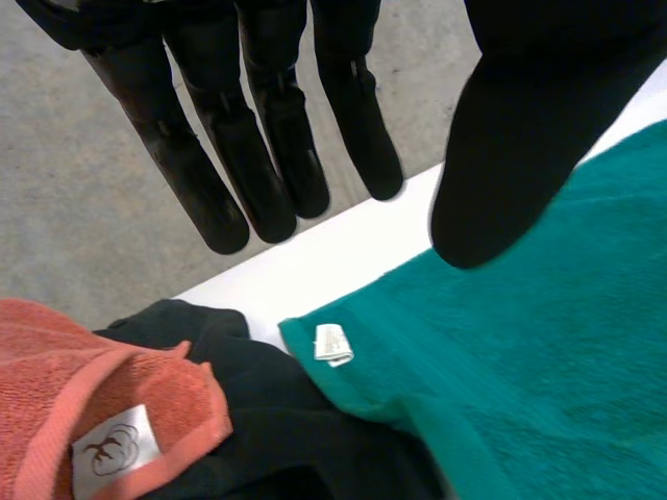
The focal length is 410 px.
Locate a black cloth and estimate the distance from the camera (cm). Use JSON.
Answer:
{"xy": [281, 416], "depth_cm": 22.9}

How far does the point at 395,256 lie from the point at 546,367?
23.3cm

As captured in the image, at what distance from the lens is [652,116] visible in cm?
53.7

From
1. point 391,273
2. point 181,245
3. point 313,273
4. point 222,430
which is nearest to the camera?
point 222,430

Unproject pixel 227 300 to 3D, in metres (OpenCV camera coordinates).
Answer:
(-0.132, 0.058, 0.505)

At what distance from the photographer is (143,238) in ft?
1.859

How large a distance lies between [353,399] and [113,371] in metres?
0.142

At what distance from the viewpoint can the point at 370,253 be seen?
0.483m

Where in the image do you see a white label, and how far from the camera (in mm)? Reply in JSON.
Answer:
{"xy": [112, 449], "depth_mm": 236}

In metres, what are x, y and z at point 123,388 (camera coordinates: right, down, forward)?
(-0.128, 0.082, 0.247)

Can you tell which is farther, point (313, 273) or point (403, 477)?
point (313, 273)

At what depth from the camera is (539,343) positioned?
25.8 cm

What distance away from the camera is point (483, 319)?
0.300m

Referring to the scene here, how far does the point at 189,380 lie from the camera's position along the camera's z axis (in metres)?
0.265

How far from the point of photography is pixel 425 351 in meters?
0.293

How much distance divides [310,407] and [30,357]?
157mm

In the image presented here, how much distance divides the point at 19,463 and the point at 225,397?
0.385 feet

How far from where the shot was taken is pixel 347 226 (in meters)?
0.586

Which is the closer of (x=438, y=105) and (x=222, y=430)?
(x=222, y=430)
